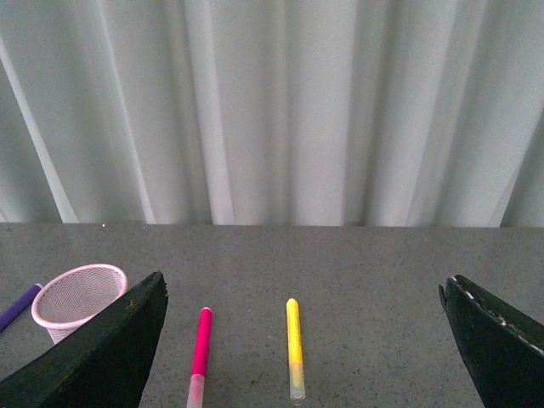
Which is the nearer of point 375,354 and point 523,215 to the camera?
point 375,354

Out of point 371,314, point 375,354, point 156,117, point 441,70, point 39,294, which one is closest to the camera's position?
point 39,294

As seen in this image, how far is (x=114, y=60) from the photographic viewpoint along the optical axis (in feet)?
1.60

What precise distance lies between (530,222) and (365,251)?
13.68 inches

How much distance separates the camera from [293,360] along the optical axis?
0.38 m

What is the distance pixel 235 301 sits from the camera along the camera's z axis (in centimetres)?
47.7

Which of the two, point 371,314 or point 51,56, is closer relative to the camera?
point 371,314

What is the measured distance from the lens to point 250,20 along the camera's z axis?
476 mm

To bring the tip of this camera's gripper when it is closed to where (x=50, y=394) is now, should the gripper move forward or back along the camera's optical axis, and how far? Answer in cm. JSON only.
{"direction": "back", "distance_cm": 4.3}

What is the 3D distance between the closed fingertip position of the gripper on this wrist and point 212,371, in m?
0.33

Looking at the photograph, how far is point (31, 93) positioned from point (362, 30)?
0.52 meters

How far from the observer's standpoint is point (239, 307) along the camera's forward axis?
467 mm

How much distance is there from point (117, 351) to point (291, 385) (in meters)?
0.33

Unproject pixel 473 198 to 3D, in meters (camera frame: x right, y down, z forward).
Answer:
(0.371, -0.018, 0.621)

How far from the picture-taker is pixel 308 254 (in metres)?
0.57

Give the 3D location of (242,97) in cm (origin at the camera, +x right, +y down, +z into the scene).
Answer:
(-4.6, -17.3, 52.6)

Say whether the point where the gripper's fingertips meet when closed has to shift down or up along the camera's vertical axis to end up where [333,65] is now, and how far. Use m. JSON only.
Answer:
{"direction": "up", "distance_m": 0.233}

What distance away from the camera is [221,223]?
657 mm

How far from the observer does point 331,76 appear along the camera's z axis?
0.51 metres

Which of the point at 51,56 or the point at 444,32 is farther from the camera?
the point at 51,56

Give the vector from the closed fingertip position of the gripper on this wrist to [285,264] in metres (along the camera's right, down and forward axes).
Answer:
(0.013, 0.069, 0.448)

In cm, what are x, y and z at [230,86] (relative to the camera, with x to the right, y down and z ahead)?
(-6.3, -18.4, 51.0)

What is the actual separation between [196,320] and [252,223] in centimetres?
24.8

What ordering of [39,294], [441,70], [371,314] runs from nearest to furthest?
1. [39,294]
2. [371,314]
3. [441,70]

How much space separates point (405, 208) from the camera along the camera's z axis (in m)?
0.62

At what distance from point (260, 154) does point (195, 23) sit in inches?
8.73
